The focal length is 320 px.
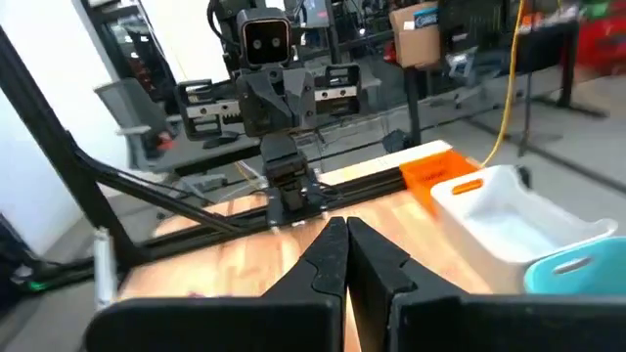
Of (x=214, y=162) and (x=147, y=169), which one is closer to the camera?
(x=214, y=162)

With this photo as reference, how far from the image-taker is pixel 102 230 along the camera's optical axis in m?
0.60

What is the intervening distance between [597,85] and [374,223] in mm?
3685

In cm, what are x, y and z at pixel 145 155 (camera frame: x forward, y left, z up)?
(256.4, 141.7, 16.1)

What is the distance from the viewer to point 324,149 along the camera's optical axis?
3.30 meters

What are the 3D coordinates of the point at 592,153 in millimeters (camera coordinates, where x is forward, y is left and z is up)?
(2107, -1841, 152)

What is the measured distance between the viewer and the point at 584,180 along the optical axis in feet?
6.15

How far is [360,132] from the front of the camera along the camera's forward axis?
3.49 meters

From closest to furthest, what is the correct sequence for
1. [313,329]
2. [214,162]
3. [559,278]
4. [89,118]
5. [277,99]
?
[313,329] < [277,99] < [559,278] < [214,162] < [89,118]

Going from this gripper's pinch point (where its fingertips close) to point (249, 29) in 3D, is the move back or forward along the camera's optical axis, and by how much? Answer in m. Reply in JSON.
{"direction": "forward", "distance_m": 0.188}

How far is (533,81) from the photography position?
3510 millimetres

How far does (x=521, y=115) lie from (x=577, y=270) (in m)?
3.05

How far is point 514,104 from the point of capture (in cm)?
314.4

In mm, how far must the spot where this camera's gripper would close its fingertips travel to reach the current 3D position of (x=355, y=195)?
573

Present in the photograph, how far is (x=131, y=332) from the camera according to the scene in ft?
0.11

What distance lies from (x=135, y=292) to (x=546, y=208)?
697 mm

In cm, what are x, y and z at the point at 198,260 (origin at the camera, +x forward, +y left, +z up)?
(62.4, 24.0, -16.8)

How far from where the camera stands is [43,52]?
8.622ft

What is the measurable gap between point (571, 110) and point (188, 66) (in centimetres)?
346.8

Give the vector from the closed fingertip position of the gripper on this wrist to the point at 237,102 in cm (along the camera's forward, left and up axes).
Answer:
(20.2, 9.1, 9.1)

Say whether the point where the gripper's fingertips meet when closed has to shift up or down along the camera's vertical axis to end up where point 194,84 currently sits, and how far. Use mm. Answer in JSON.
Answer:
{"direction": "up", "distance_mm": 105}

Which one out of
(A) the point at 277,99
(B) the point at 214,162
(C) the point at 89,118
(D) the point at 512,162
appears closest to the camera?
(A) the point at 277,99

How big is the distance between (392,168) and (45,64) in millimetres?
3257

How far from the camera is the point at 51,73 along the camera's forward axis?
2670 mm

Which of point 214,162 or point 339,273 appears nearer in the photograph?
point 339,273

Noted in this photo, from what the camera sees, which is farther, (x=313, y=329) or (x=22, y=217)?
(x=22, y=217)

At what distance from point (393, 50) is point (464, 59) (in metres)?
0.59
